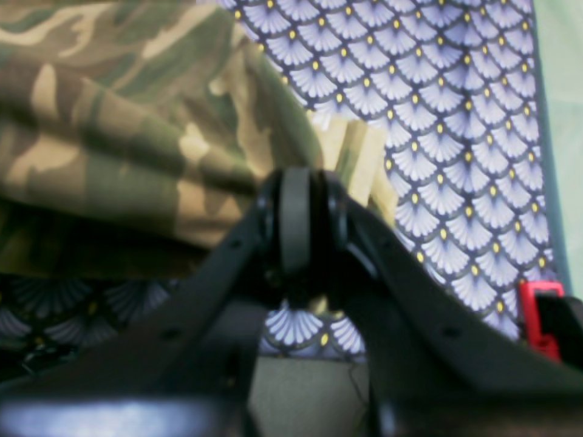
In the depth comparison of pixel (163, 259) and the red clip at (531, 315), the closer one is pixel (163, 259).
